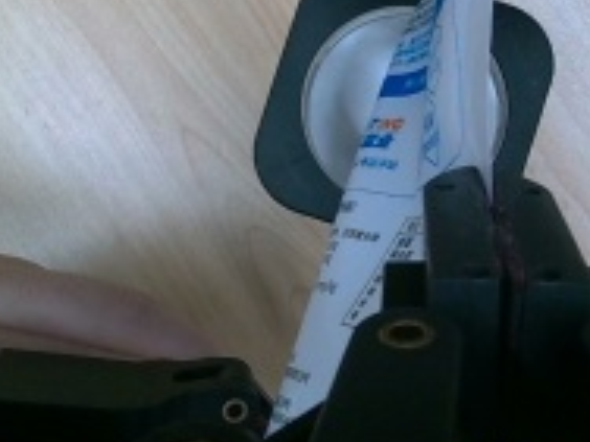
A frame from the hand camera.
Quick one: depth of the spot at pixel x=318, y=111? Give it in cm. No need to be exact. 19 centimetres, roughly.
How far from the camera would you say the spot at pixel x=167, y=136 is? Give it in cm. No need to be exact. 28 centimetres.
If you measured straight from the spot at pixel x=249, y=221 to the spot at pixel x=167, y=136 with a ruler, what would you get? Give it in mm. They're about 46 millimetres apart.
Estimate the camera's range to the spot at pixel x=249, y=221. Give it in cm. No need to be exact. Around 27 centimetres.
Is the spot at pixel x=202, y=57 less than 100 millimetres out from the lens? No
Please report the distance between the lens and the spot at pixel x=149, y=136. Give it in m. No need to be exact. 0.28 metres.
